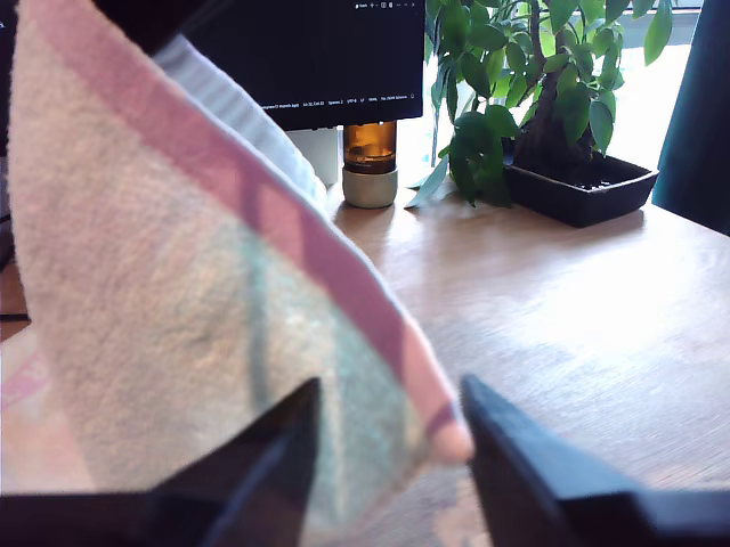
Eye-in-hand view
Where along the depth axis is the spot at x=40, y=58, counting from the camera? 10.4 centimeters.
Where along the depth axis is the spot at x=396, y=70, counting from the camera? 48.4 centimeters.
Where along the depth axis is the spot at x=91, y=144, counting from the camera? 10.7 centimeters.
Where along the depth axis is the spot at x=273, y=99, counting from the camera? 45.8 centimeters.
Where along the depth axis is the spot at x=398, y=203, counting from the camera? 59.7 centimeters.
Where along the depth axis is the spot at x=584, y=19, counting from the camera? 52.6 centimeters.
